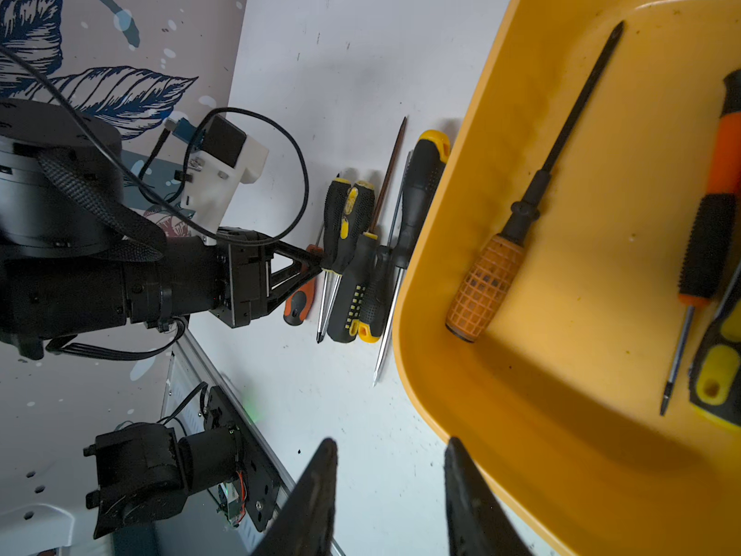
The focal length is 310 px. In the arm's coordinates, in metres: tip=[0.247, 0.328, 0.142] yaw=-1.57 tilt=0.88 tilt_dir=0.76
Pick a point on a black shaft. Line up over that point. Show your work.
Black shaft: at (572, 118)
Where the gripper would land: (516, 388)
Offset right in the picture: about 0.039 m
Offset up in the picture: about 0.146 m
Picture right, in the arm's axes = (cos(yaw), sin(yaw)) = (cos(-1.57), sin(-1.57)) = (0.001, -1.000)
Picture up, in the arm's axes = (-sin(yaw), cos(yaw)) = (1.000, 0.001)
Move = offset right * picture right + offset up * picture up = 0.039 * (0.001, -1.000) + 0.146 * (1.000, 0.001) = (0.146, -0.039) m
Target = tip + move = (0.247, 0.328) + (0.146, -0.039) = (0.393, 0.289) m
Length of the move = sqrt(0.146^2 + (-0.039)^2) = 0.151 m
Lined up to begin with (within 0.02 m)? 0.151 >= 0.02, so no
